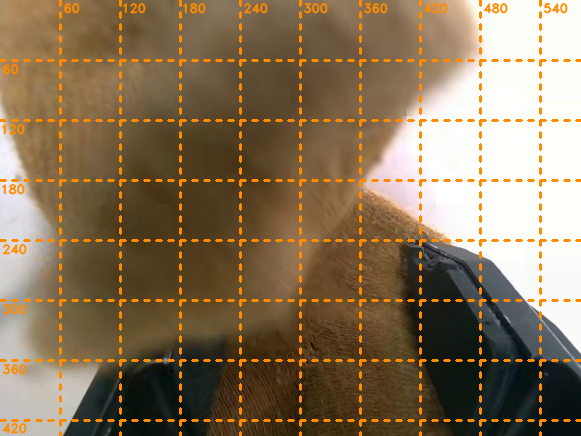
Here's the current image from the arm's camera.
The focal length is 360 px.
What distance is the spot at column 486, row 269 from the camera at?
7.5 centimeters.

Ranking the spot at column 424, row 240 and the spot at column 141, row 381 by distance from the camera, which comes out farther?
The spot at column 424, row 240.

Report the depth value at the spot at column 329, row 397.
8.2 centimeters.

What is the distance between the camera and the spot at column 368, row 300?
9.2 centimeters.

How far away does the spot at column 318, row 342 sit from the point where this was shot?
8.8 centimeters.

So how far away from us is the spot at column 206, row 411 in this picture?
7.4 centimeters.

